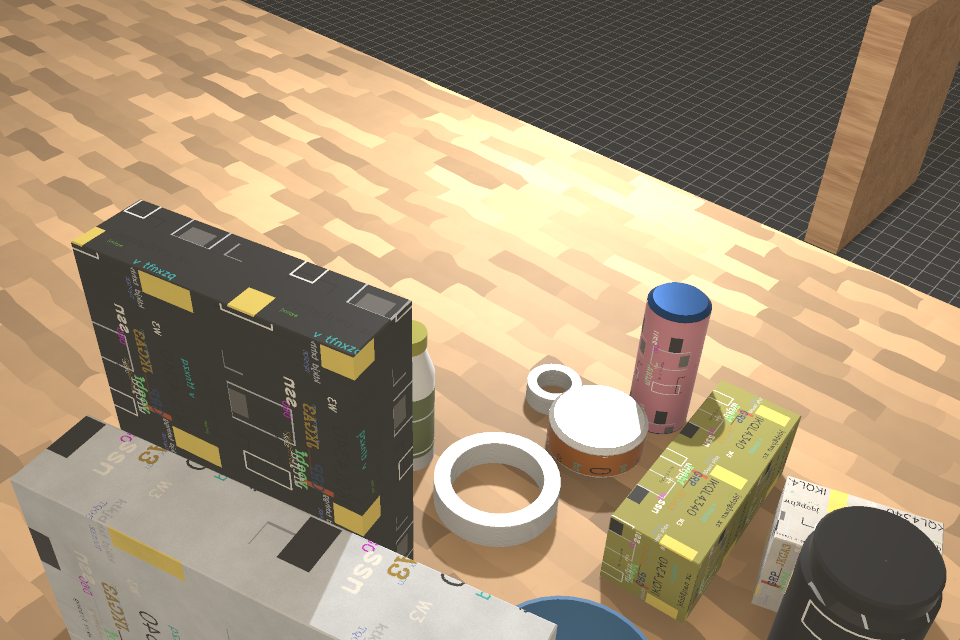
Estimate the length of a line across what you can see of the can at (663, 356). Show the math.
Actual span ≈ 5.1 cm
Edge pixels: (638, 351), (698, 365)
Span in the image = sqrt((698 - 638)^2 + (365 - 351)^2) = 62 px
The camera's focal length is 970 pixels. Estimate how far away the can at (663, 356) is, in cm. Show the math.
Depth = focal length * actual span / span in the image = 970 * 5.1 / 62 = 79.8 cm
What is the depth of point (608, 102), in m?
2.752
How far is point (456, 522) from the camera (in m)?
0.758
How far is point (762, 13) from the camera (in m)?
3.339
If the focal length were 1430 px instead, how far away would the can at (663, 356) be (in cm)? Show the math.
Depth = focal length * actual span / span in the image = 1430 * 5.1 / 62 = 117.6 cm
